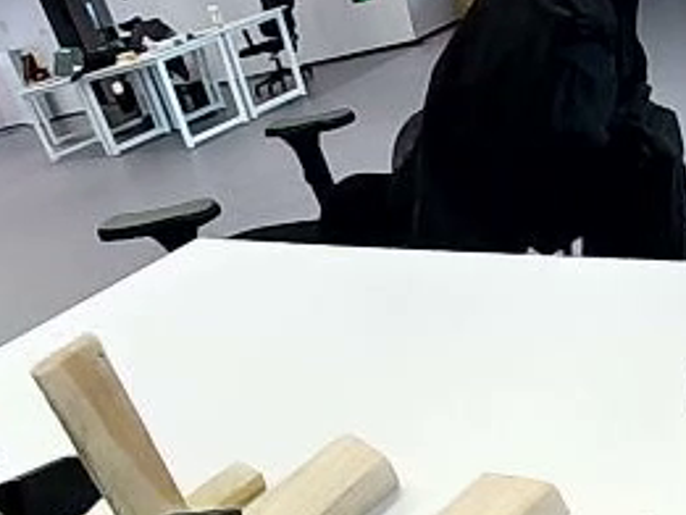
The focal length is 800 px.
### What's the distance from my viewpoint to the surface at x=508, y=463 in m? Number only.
0.376

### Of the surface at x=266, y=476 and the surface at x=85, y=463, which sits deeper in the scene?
surface at x=266, y=476

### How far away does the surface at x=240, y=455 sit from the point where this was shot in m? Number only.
0.456

